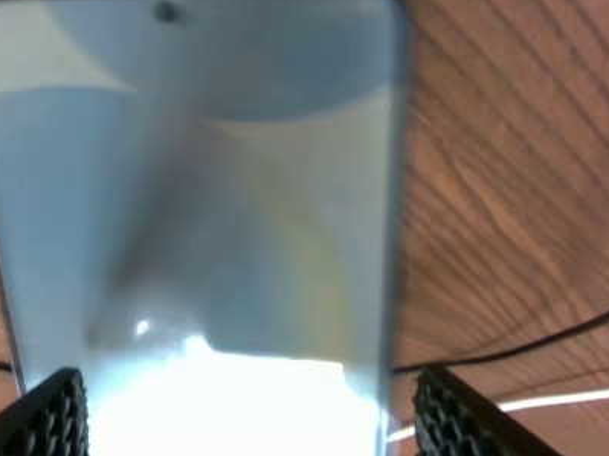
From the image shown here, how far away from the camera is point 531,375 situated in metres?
0.365

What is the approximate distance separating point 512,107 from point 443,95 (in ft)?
0.076

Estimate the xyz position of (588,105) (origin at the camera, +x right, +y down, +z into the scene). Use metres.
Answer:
(0.085, -0.037, 0.162)

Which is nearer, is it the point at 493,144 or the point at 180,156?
the point at 180,156

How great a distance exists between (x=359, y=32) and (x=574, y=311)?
0.227m

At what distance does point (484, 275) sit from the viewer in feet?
0.792

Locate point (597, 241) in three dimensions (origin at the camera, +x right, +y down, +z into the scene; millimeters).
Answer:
(123, 6, 229)

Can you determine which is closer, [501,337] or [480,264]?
[480,264]

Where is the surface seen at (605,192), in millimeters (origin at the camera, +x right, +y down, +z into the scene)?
(111, -13, 201)

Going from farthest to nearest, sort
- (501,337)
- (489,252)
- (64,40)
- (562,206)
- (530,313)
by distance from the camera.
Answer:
(501,337)
(530,313)
(489,252)
(562,206)
(64,40)

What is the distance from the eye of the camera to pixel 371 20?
0.124 metres

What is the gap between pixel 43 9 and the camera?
10.7 cm

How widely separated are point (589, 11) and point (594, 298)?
0.182m

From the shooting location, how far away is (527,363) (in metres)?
0.344

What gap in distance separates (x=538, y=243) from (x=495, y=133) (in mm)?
78

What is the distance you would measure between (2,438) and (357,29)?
11.3 cm

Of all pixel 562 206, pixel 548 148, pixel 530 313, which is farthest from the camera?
pixel 530 313

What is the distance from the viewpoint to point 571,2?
0.433ft

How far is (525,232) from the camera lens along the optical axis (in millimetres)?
216

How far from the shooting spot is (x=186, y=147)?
0.421ft

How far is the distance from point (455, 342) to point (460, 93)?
7.47 inches

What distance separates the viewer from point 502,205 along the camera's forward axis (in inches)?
7.81
